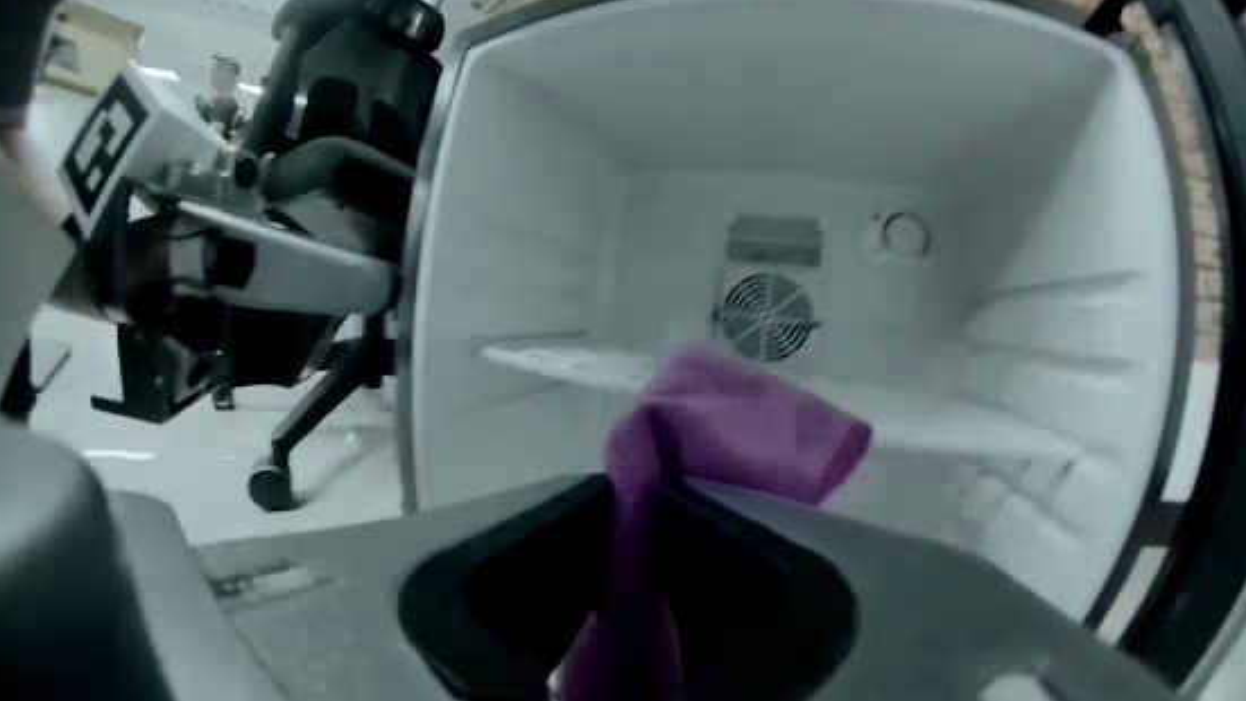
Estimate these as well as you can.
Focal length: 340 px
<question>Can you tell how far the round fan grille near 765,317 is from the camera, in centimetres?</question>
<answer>29.8 cm</answer>
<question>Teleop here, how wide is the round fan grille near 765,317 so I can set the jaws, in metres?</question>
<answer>0.084 m</answer>
